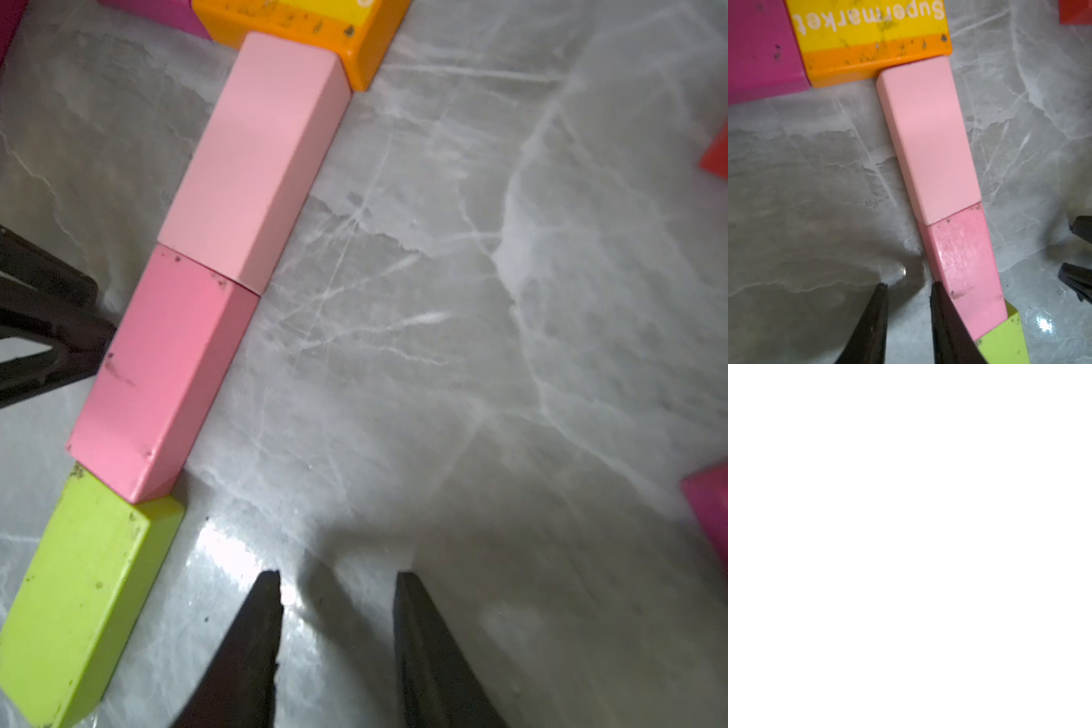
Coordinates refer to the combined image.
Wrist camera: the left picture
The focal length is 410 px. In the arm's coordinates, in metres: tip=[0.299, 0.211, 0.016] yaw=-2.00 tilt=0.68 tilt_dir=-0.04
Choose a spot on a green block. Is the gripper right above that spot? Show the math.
Green block: pixel (86, 592)
Where the gripper would land: (348, 584)
Error right in the picture ≈ -0.067 m
Error up in the picture ≈ -0.004 m
Picture right, in the arm's axes = (cos(yaw), sin(yaw)) = (cos(-2.00), sin(-2.00)) = (-0.416, -0.909)
Picture up, in the arm's axes = (-sin(yaw), cos(yaw)) = (0.909, -0.416)
Move = error right * picture right + error up * picture up = -0.067 * (-0.416, -0.909) + (-0.004) * (0.909, -0.416) = (0.024, 0.063) m
Goal = tip + move = (0.299, 0.211) + (0.024, 0.063) = (0.323, 0.274) m
Length of the move = sqrt(0.024^2 + 0.063^2) = 0.067 m
Lined up (within 0.02 m)? 0.067 >= 0.02, so no
